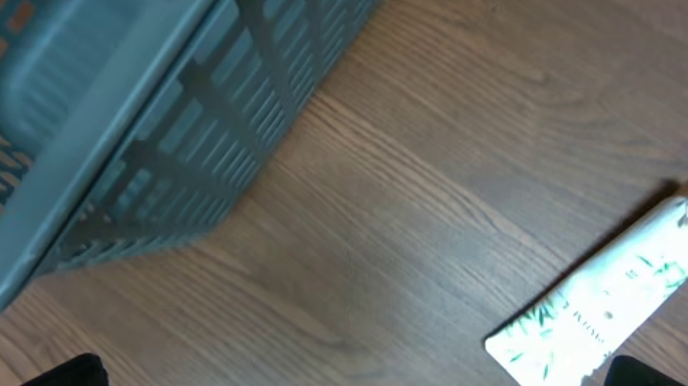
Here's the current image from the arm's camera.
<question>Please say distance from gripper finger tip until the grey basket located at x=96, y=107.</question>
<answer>approx 10.9 cm</answer>
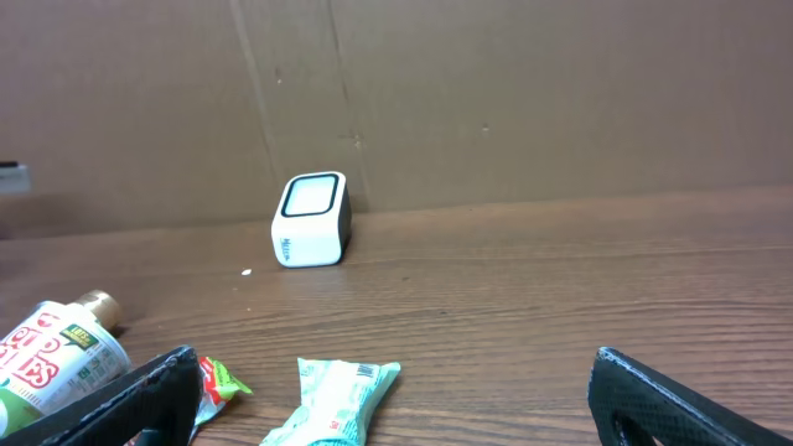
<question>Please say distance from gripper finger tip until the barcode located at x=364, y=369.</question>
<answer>approx 22.1 cm</answer>
